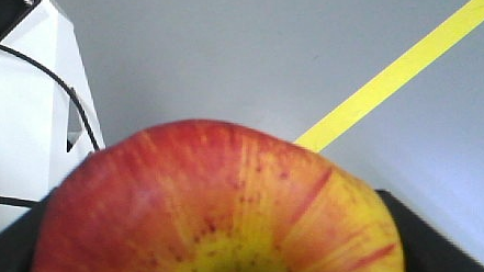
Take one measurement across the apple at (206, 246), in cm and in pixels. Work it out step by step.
True size ≈ 6.1 cm
Edges: (36, 246), (401, 246)
Apparent size = 401 − 36 = 365 px
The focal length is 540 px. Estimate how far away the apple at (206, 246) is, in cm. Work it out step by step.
Distance from the camera = focal length × true size / apparent size = 540 × 6.1 / 365 = 9.0 cm
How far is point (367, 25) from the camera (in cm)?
128.2
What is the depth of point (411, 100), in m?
1.166
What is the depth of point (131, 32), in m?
1.618
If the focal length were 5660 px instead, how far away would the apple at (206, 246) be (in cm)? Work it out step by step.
Distance from the camera = focal length × true size / apparent size = 5660 × 6.1 / 365 = 94.6 cm
